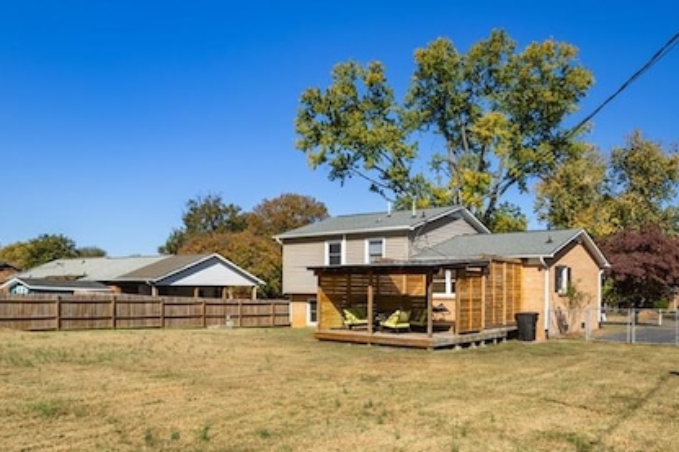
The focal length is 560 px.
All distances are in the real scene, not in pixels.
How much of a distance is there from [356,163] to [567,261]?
20.5 meters

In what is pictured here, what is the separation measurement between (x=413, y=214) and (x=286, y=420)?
61.6 feet

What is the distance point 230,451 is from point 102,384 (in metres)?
5.27

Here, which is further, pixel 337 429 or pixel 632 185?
pixel 632 185

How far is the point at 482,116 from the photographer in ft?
124

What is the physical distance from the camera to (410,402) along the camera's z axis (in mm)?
8577

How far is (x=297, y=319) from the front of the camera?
95.1ft

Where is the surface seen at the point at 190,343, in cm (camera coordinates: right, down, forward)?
(-468, 375, 1833)

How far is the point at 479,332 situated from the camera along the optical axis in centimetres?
1728

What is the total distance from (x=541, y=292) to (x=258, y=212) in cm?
4993

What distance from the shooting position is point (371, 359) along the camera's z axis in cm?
1373

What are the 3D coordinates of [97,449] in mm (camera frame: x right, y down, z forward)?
(-2623, 2453, 6348)

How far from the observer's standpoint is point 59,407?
27.9 ft

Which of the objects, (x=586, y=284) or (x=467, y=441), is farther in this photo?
(x=586, y=284)

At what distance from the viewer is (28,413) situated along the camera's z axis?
8.08 m

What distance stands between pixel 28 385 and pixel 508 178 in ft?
106

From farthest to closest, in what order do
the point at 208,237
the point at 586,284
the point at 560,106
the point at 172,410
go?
the point at 208,237 → the point at 560,106 → the point at 586,284 → the point at 172,410

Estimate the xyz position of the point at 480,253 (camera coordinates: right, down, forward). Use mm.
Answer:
(5694, 1104, 22080)

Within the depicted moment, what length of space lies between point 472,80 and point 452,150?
16.3ft

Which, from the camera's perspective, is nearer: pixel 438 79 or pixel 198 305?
pixel 198 305

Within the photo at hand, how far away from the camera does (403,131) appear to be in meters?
38.6

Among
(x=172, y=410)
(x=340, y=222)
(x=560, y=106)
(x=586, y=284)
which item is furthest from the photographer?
(x=560, y=106)

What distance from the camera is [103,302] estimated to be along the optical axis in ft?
84.2
